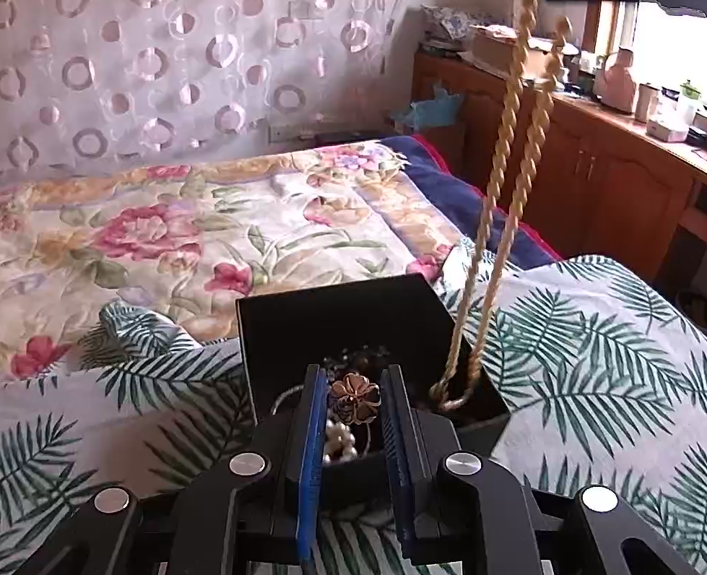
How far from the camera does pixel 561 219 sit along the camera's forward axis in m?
1.490

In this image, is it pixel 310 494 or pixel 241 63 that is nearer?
pixel 310 494

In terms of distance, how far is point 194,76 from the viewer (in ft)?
5.495

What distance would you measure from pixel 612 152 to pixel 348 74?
123.5cm

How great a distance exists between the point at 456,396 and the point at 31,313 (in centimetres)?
79.7

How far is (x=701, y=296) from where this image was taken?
4.144ft

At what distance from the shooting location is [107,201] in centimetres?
106.3

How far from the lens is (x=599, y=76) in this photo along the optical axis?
4.570ft

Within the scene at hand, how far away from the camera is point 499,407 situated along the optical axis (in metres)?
0.221

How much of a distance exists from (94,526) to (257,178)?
121.9cm

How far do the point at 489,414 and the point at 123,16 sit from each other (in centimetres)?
192.0

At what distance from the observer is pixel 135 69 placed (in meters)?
1.536

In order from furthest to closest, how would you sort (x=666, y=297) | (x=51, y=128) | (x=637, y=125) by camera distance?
(x=51, y=128) > (x=666, y=297) > (x=637, y=125)

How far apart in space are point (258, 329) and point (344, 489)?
11.9cm

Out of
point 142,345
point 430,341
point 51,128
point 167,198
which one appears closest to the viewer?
point 430,341

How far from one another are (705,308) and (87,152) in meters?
2.570

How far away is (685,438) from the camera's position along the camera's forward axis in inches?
9.93

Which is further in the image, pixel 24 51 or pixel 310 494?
pixel 24 51

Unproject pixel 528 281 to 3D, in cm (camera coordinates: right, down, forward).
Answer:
(16.6, -0.5, 39.9)

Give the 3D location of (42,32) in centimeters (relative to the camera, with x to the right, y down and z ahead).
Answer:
(-126.7, -101.4, 124.7)

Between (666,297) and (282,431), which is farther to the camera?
(666,297)

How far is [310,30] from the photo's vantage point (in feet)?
5.712

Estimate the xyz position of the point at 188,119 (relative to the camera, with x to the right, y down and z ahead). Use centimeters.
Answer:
(-73.4, -73.9, 177.7)
